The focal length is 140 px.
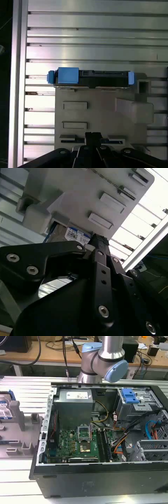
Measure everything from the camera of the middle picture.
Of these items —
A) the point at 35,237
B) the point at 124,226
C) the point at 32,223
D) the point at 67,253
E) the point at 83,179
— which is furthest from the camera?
the point at 35,237

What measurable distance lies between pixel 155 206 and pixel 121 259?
0.506 ft

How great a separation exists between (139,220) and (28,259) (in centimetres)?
29.7

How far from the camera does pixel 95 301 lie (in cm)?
6.6

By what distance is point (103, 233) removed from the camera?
32.9cm

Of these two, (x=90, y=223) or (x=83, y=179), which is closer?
(x=83, y=179)

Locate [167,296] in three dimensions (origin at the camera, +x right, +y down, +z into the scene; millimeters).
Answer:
(1000, 533, 1618)

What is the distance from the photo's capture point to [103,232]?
0.328 meters

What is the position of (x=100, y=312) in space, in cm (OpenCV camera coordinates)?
(0.8, 2.7, 6.2)

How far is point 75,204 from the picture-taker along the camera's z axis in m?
0.296

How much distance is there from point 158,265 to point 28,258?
1.503 m

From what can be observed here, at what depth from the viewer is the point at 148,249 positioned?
0.354 metres

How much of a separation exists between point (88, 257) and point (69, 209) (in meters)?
0.216

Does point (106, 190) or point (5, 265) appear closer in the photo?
point (5, 265)

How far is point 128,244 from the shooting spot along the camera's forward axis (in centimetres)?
35.1

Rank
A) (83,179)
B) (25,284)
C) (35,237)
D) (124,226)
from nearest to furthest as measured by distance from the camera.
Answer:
(25,284) < (83,179) < (124,226) < (35,237)

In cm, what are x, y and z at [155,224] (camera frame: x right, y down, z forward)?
(16.8, -6.5, 31.9)

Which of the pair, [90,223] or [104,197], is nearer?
[104,197]

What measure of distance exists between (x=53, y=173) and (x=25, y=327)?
28.3cm

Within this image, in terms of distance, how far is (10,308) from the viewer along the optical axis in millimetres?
66

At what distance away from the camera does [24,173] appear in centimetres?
27.6

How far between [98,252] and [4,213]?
0.969 feet

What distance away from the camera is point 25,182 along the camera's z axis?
28.0 cm
